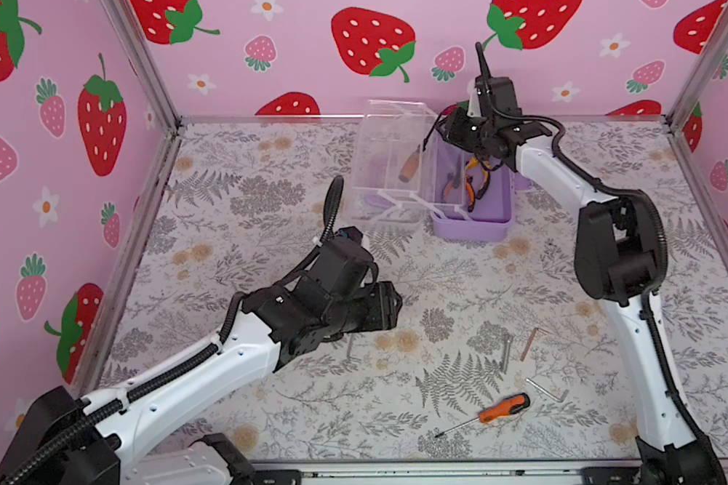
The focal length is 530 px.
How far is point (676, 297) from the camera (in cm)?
96.0
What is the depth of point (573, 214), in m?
0.717
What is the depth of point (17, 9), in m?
0.776
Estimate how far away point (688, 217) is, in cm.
107.3
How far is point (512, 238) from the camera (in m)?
1.038
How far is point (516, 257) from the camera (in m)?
1.014
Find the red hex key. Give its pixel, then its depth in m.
(525, 352), 0.894 m
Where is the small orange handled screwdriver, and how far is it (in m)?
(522, 401), 0.825 m
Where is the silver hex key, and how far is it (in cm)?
(535, 385), 85.7 cm
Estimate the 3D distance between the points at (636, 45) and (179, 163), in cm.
102.0
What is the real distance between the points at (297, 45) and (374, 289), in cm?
61.0
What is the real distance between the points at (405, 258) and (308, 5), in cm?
53.5
